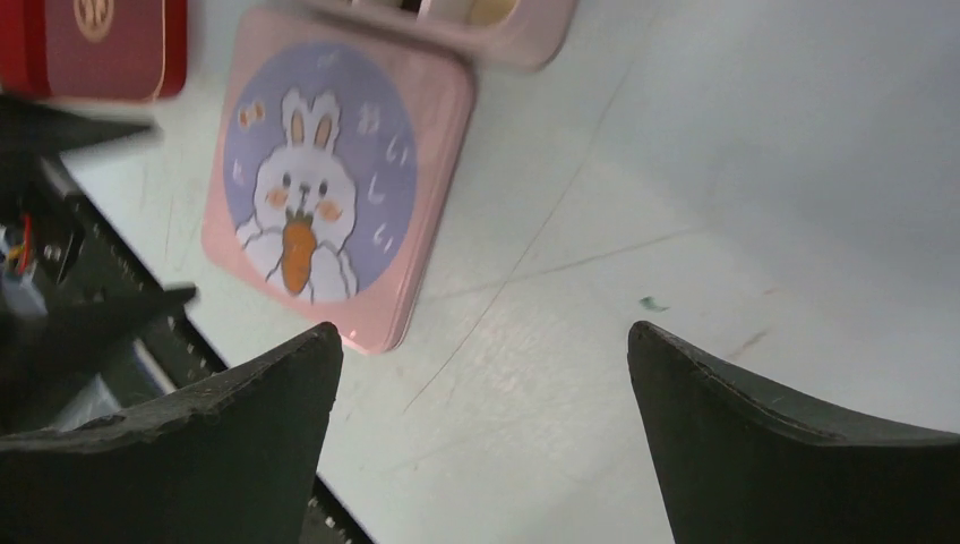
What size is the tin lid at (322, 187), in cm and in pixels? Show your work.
Physical size ≈ 17.7 cm
Opposite edges: (291, 306), (364, 34)
Size in pixels = √((364 - 291)² + (306 - 34)²) = 282 px
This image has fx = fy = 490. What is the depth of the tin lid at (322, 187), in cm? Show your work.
Depth = focal length · physical size / size in pixels = 490 · 17.7 / 282 = 30.8 cm
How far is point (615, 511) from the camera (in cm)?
26.2
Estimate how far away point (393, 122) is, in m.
0.279
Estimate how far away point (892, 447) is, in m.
0.053
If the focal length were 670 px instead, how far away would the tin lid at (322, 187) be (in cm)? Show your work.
Depth = focal length · physical size / size in pixels = 670 · 17.7 / 282 = 42.1 cm
